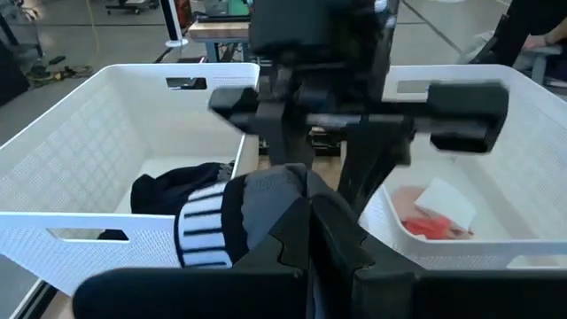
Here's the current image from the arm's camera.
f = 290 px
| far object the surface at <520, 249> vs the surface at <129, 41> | surface at <129, 41> |
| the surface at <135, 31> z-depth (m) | 4.02 |
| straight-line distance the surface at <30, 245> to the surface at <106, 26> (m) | 5.08 |
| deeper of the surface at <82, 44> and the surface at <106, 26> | surface at <106, 26> |
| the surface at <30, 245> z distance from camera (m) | 0.31 |
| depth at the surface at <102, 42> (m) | 3.71 |
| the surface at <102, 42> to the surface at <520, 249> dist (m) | 4.62 |
